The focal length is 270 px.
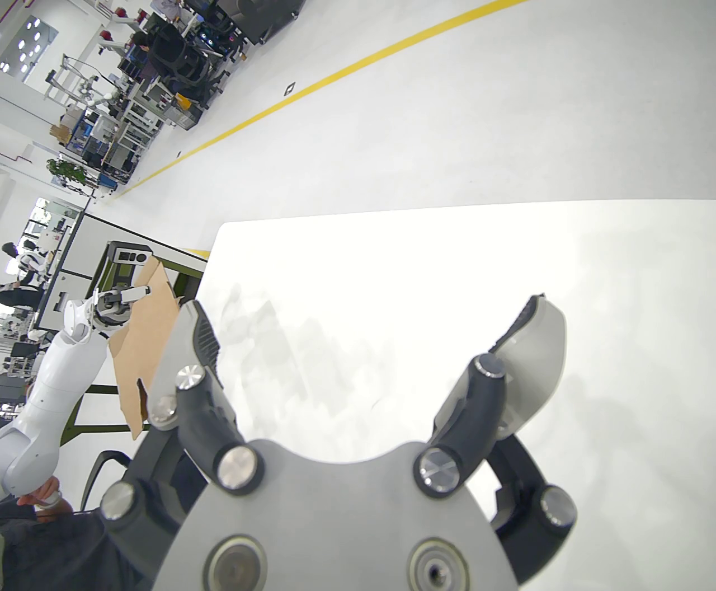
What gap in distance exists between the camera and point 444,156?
119.7 centimetres

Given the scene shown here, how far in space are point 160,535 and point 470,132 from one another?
4.724ft

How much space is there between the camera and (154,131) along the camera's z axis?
16.432ft

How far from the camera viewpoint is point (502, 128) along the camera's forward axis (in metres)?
1.067

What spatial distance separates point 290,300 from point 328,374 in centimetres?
17.9

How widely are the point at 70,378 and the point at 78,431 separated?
1.867 ft

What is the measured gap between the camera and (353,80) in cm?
185.4

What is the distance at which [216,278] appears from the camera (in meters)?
0.734

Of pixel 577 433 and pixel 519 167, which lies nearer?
pixel 577 433

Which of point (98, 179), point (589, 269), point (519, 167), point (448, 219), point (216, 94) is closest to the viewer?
point (589, 269)

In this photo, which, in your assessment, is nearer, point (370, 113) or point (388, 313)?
point (388, 313)

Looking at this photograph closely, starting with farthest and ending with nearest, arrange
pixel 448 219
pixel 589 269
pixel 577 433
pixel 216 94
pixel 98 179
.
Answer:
pixel 98 179 → pixel 216 94 → pixel 448 219 → pixel 589 269 → pixel 577 433

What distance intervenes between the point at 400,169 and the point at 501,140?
46.6 cm

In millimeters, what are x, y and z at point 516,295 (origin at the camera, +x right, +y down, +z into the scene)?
(197, 17, 309)

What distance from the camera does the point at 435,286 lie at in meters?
0.373

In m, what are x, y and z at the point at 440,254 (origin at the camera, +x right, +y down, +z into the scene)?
(0.128, -0.039, 0.381)

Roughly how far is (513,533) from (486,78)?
164.4 centimetres

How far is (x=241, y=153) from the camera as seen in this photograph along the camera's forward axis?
251.1cm

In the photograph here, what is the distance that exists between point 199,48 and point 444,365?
479.0 cm

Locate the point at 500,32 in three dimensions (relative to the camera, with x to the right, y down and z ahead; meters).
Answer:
(0.760, -1.256, 1.233)

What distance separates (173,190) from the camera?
131.20 inches

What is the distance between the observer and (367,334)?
1.359 feet

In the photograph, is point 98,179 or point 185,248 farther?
point 98,179
